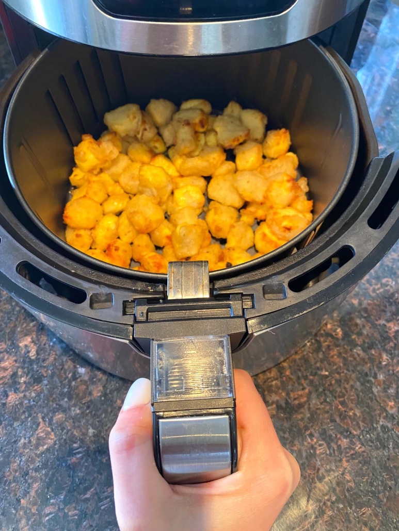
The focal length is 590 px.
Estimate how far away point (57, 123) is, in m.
0.400
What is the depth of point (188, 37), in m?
0.287
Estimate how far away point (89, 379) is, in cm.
36.9
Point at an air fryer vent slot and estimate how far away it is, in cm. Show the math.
Pixel: (51, 283)
Edges: (16, 266), (84, 300)
Apparent span = √((84 - 16)² + (300 - 266)²) = 76 px
Real span ≈ 4.0 cm
Depth = focal length × real span / apparent span = 590 × 4.0 / 76 = 31.1 cm
